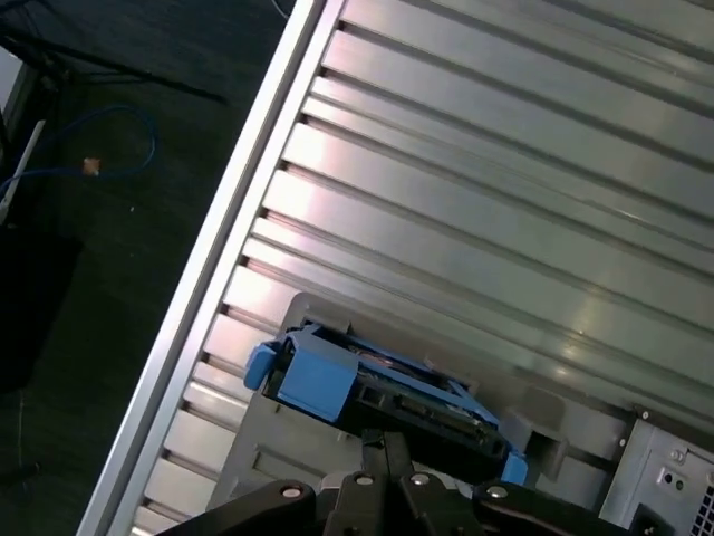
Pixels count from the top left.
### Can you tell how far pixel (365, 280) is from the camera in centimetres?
33.5 centimetres.

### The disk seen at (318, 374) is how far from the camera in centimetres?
17.5 centimetres.

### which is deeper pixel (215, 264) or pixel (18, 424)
Pixel (18, 424).

